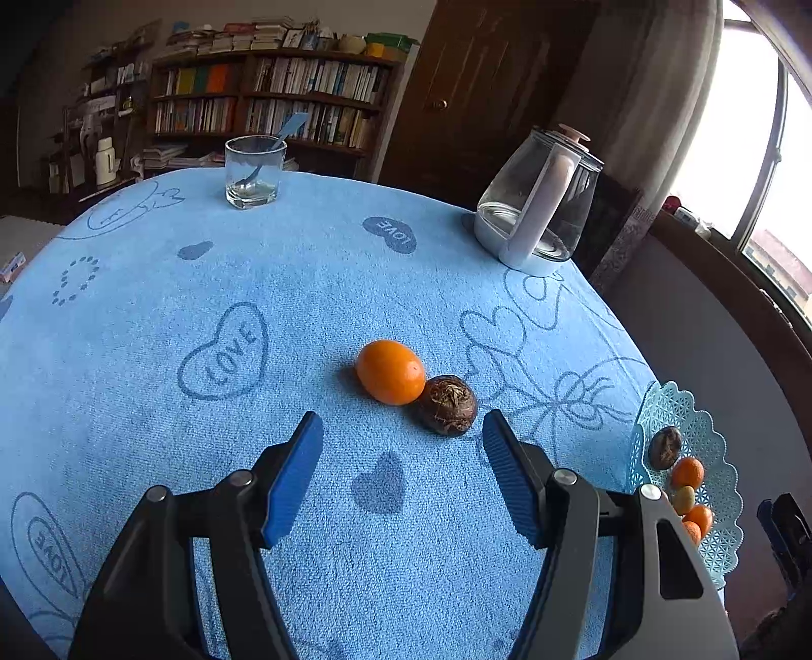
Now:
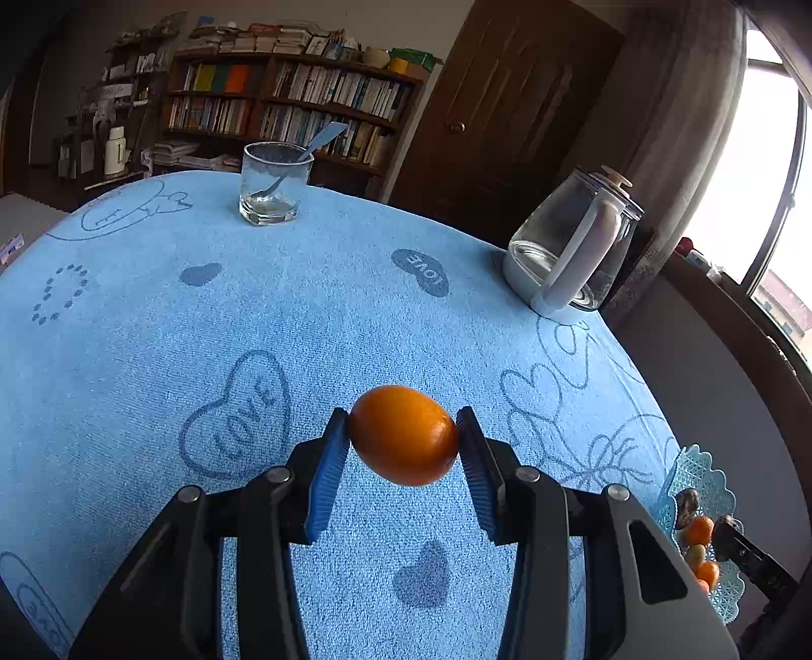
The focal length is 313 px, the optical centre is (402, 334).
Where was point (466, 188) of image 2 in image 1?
[453, 163]
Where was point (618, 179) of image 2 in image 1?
[576, 135]
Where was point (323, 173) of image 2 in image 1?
[314, 161]
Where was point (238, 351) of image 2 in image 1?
[227, 304]
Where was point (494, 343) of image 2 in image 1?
[456, 289]
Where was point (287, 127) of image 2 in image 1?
[272, 119]
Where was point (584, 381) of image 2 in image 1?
[552, 323]
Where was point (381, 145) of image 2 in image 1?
[365, 128]
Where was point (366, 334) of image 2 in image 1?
[334, 284]
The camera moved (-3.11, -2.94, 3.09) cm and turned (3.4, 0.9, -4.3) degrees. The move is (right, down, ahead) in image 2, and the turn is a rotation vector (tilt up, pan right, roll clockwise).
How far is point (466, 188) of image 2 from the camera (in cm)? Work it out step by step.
Same point in image 1: (453, 163)
Lens distortion: too large to triangulate
Depth by eye ≈ 159.7 cm
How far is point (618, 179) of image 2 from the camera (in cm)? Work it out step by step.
Same point in image 1: (576, 135)
Lens distortion: too large to triangulate
Depth by eye ≈ 28.0 cm
